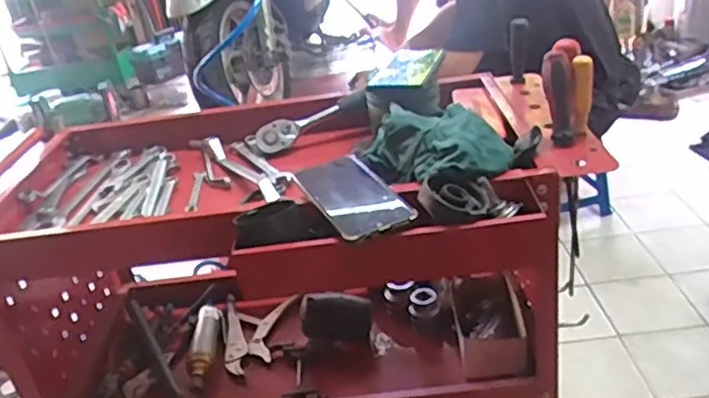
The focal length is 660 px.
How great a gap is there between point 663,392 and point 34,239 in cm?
113.3

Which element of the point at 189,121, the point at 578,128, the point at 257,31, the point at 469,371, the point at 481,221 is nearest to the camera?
the point at 481,221

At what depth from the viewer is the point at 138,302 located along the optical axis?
1.112 m

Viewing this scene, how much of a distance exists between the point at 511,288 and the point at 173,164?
0.516 metres

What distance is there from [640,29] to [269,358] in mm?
1792

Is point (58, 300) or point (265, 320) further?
point (265, 320)

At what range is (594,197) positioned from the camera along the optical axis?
174.2cm

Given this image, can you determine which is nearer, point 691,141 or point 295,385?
point 295,385

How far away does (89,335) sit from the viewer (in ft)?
3.192

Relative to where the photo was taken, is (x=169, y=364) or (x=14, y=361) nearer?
(x=14, y=361)

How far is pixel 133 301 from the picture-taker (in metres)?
1.082

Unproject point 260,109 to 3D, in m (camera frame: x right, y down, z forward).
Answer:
(-0.143, -0.137, 1.002)

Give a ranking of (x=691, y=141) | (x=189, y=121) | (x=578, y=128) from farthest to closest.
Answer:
1. (x=691, y=141)
2. (x=189, y=121)
3. (x=578, y=128)

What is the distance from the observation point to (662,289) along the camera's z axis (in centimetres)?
143.8

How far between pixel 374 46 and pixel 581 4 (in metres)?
1.065

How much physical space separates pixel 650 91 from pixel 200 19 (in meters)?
1.383

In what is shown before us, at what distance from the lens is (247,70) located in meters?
1.600

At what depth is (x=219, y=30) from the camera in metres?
1.472

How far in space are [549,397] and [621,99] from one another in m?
0.950

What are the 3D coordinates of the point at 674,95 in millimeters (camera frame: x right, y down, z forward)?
(978, -316, 2001)

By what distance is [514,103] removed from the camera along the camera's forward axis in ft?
2.949

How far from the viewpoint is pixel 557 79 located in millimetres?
710

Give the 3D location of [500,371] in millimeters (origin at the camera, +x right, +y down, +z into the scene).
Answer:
(193, 229, 867)
